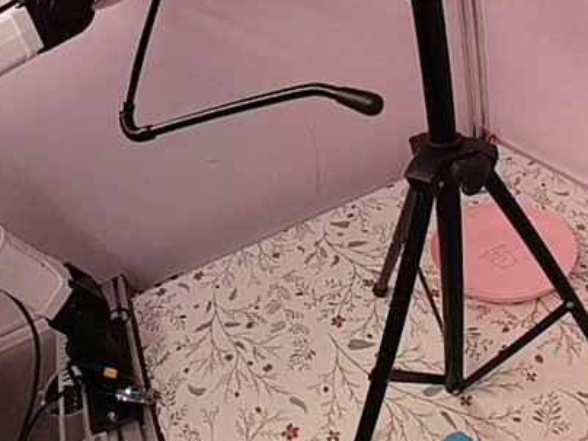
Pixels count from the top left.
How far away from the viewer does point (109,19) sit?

0.63 metres.

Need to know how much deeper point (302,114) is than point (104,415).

0.27 metres.

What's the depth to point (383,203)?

0.79 metres.

